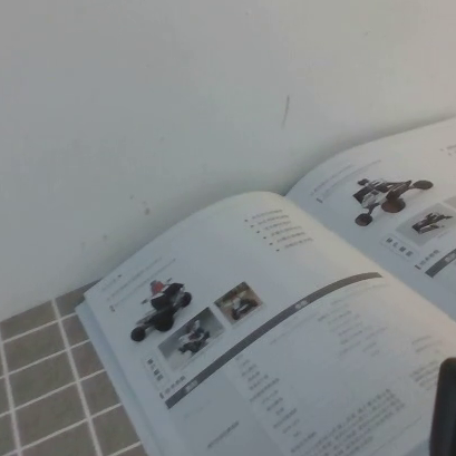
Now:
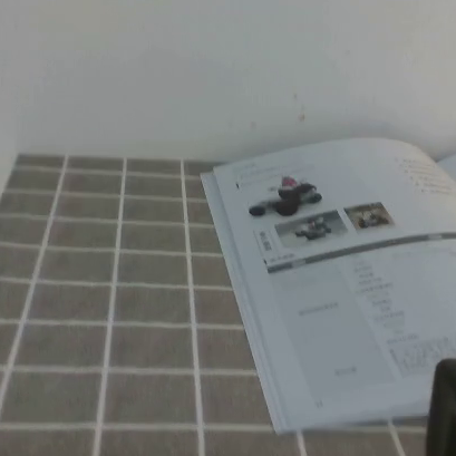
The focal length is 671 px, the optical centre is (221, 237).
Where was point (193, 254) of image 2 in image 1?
[93, 417]
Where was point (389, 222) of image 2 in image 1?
[258, 303]
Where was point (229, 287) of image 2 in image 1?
[136, 441]
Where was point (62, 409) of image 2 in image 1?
out of view
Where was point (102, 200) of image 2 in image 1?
out of view
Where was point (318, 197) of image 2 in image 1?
[188, 297]
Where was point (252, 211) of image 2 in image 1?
[133, 336]
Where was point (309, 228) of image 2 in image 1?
[189, 338]
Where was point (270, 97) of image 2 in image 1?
[106, 211]
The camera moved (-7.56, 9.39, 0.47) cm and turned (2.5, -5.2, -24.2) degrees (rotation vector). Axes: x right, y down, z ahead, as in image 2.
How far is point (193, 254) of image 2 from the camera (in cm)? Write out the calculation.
Match in image 1: (93, 417)
Lens distortion: small
Corrected for the turn = (93, 417) rotated by (-2.5, 5.2, 24.2) degrees = (85, 389)
Disparity in y = 389 - 254 = 135 px
Pixels from centre = 389 - 237 = 152 px
Depth = (focal length * move down - pixels from centre * move ahead) / disparity = (671 * 9.39 - 152 * 0.47) / 135 = (6300.69 - 71.44) / 135 = 6229.25 / 135 = 46.1 cm
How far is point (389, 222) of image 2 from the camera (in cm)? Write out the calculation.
Match in image 1: (258, 303)
Lens distortion: small
Corrected for the turn = (258, 303) rotated by (-2.5, 5.2, 24.2) degrees = (281, 355)
Disparity in y = 355 - 222 = 133 px
Pixels from centre = 355 - 237 = 118 px
Depth = (focal length * move down - pixels from centre * move ahead) / disparity = (671 * 9.39 - 118 * 0.47) / 133 = (6300.69 - 55.46) / 133 = 6245.23 / 133 = 47.0 cm
